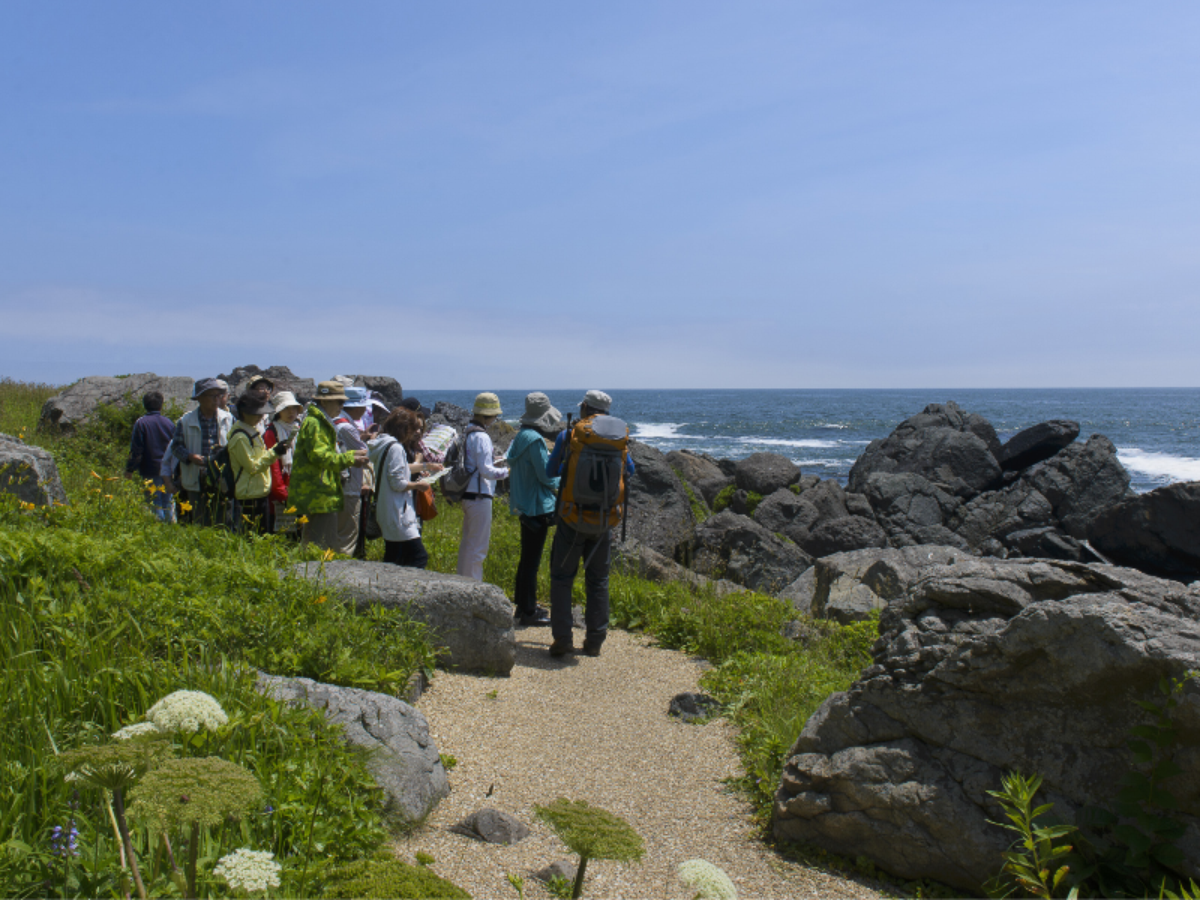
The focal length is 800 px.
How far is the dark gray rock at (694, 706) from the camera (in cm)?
576.6
